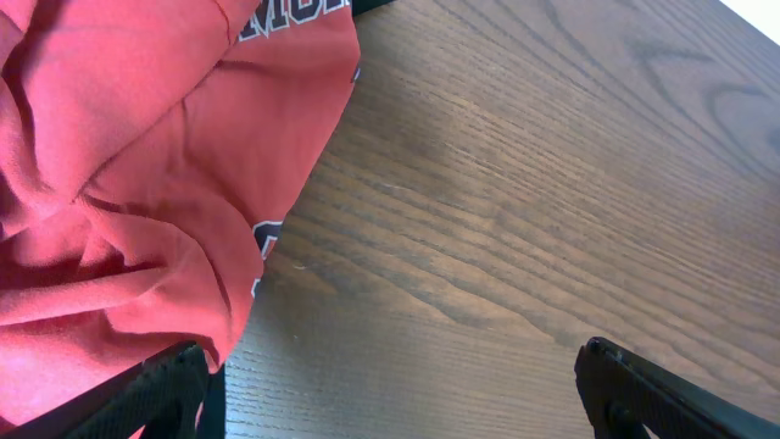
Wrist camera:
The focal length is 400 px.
Laterally, the red cloth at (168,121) lies away from the gripper tips by 9.0 centimetres left.
To be level with the red cloth, the gripper must still advance 8.9 centimetres.
